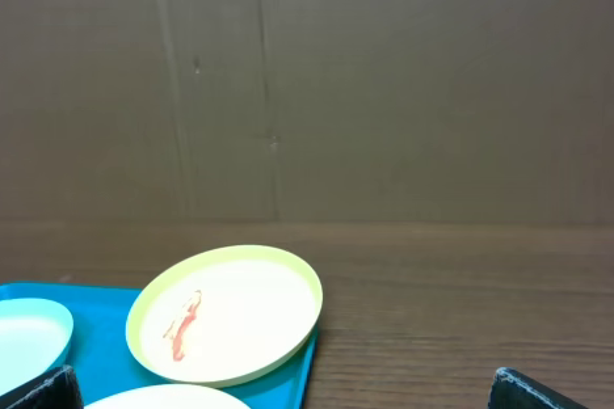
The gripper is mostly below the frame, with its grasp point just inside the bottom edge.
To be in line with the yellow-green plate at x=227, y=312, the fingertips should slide six centimetres to the left.
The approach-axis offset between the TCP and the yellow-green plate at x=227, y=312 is twenty-eight centimetres.
